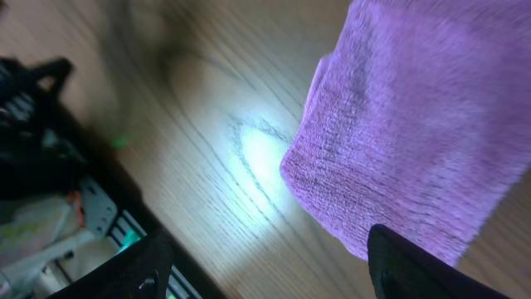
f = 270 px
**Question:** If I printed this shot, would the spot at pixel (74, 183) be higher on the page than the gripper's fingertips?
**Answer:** yes

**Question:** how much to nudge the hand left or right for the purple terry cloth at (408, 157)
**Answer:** 4.3 inches right

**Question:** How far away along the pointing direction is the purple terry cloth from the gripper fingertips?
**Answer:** 4.3 inches

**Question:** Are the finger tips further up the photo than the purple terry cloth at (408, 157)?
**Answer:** no

